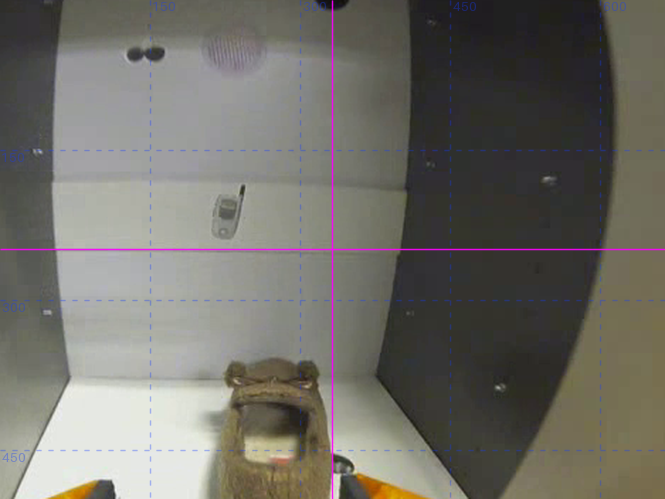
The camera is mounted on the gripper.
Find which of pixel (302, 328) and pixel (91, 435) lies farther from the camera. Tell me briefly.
Out of pixel (302, 328) and pixel (91, 435), the one further from the camera is pixel (302, 328).

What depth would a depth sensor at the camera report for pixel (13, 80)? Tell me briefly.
Pixel (13, 80) lies at roughly 25.1 centimeters from the camera.

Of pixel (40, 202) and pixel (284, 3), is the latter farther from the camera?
Yes.

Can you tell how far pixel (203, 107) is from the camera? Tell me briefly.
Along the camera's viewing axis, pixel (203, 107) is 38.9 centimeters out.

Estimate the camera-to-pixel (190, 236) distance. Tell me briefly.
The depth of pixel (190, 236) is 40.7 centimeters.

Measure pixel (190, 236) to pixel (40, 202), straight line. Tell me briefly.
Measured point to point, pixel (190, 236) and pixel (40, 202) are 14.0 centimeters apart.

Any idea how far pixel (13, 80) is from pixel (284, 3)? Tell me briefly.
The real-world distance between pixel (13, 80) and pixel (284, 3) is approximately 26.3 centimeters.

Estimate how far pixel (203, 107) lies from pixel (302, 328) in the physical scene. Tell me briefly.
The 3D distance between pixel (302, 328) and pixel (203, 107) comes to 26.5 centimeters.

